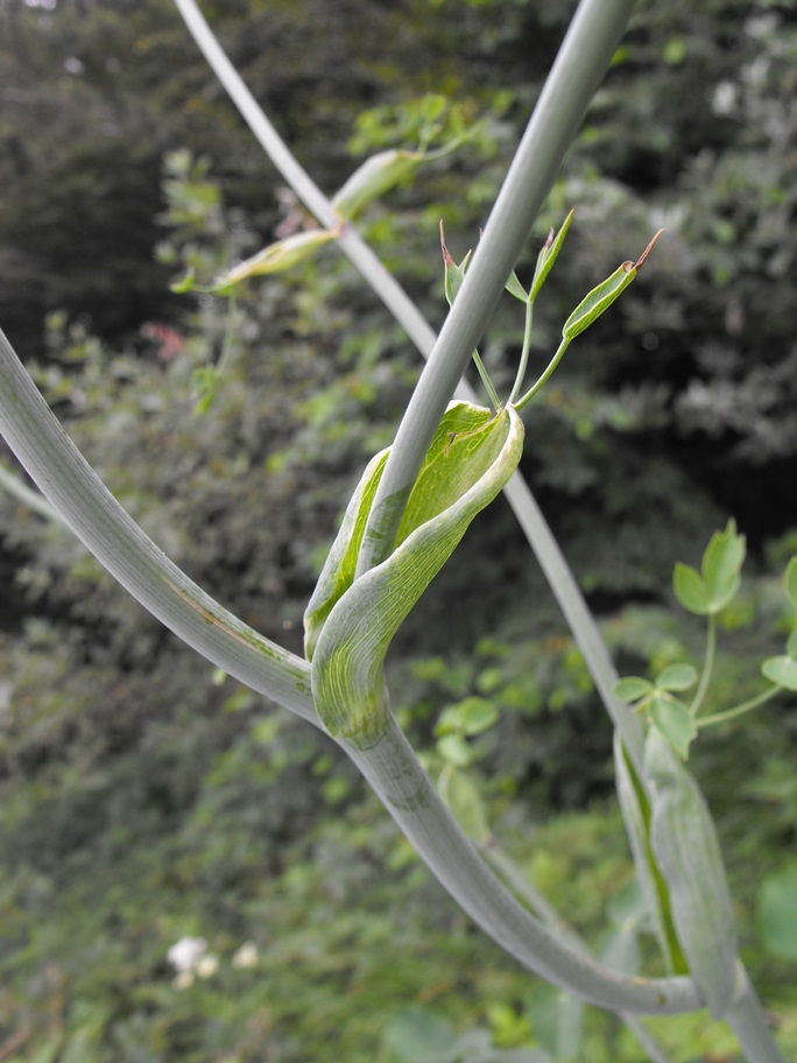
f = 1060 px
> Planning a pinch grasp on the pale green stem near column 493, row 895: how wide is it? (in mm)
3
